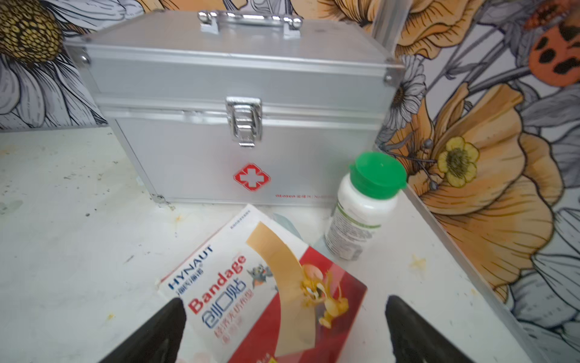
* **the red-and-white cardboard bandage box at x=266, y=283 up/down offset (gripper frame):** 5 centimeters down
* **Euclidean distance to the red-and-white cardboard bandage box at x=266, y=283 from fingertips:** 7 centimeters
